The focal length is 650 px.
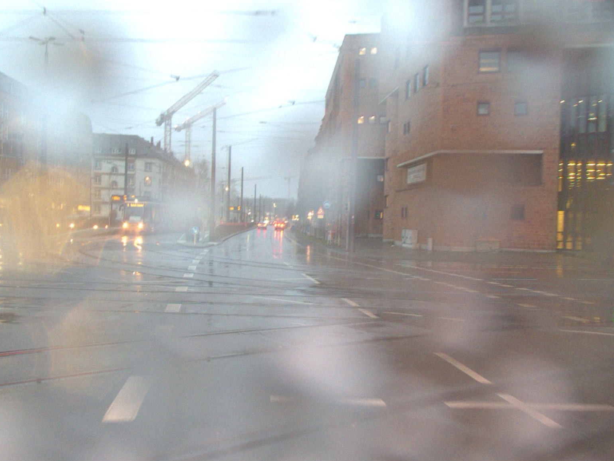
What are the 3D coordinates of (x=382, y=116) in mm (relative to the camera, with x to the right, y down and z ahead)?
(8141, -11768, 69820)

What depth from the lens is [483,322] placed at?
1097cm

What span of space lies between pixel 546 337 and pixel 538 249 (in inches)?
1407

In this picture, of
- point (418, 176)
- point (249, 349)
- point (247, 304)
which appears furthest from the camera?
point (418, 176)

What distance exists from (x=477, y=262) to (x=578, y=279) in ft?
79.5

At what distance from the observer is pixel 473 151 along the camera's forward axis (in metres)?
43.8

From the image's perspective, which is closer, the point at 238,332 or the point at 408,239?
the point at 238,332

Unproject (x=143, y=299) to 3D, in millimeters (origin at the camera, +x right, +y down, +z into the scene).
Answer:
(-3244, 1305, 12698)

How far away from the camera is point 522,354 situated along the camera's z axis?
26.6 ft

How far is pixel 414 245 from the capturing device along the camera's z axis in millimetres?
48386

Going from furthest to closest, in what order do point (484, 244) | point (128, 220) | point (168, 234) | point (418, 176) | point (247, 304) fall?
1. point (128, 220)
2. point (418, 176)
3. point (484, 244)
4. point (168, 234)
5. point (247, 304)

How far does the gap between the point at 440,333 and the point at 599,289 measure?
9.43 metres

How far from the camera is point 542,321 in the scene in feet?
37.4

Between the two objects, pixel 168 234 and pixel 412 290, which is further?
pixel 168 234

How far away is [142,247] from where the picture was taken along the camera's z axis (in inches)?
1410

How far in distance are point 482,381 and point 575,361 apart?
1.76 metres

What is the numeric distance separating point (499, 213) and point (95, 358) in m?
39.4

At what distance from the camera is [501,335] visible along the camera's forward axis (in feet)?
31.1

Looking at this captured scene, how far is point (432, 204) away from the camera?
45612 mm

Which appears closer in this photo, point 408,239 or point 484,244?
point 484,244

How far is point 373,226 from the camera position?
7367 cm

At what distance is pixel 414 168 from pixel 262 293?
38552 mm

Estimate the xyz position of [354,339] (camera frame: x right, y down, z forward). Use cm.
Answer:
(67, 144, 902)
